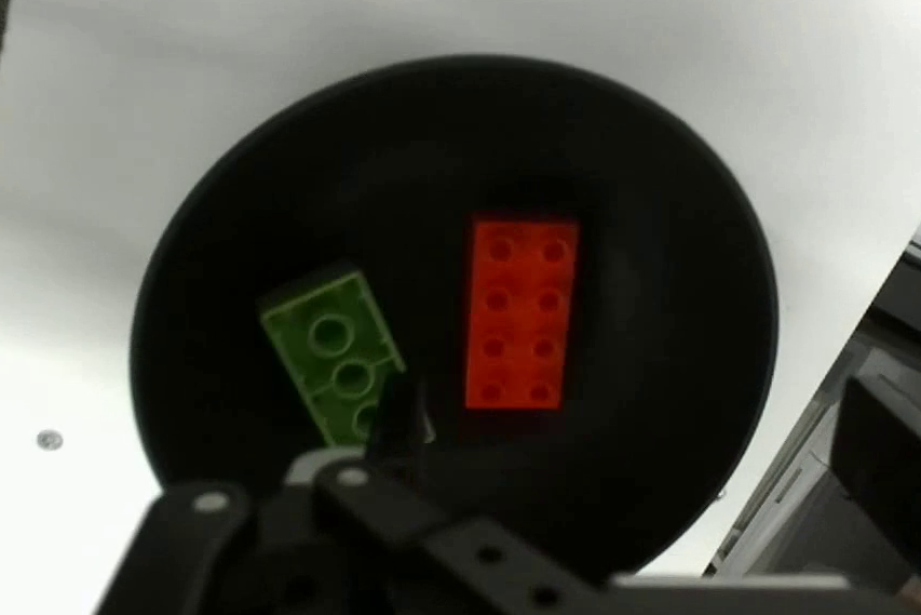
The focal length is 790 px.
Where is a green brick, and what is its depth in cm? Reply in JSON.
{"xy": [323, 322], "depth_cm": 22.4}
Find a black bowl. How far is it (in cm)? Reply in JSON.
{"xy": [438, 142], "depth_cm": 23.3}
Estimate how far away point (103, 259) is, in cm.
24.1
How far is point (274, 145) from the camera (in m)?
0.181
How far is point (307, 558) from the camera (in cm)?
11.2
